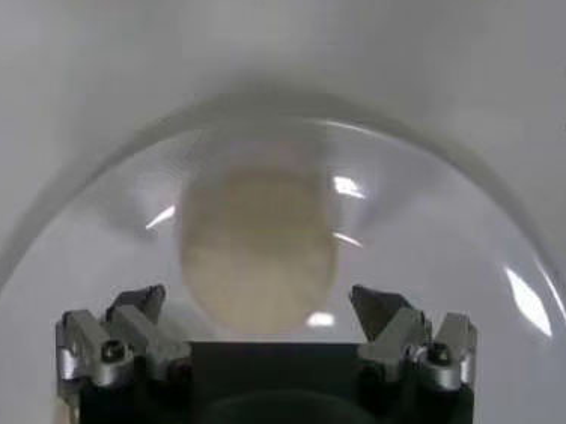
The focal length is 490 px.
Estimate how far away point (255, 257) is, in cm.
25.3
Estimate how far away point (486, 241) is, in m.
0.260
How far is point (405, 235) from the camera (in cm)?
25.8
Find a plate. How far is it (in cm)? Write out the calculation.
Position in the image: (432, 245)
Endpoints: (4, 286), (558, 284)
Apparent size = √((558 − 4)² + (286 − 284)²) = 554 px
True size ≈ 28.9 cm
Depth = focal length × true size / apparent size = 490 × 28.9 / 554 = 25.6 cm
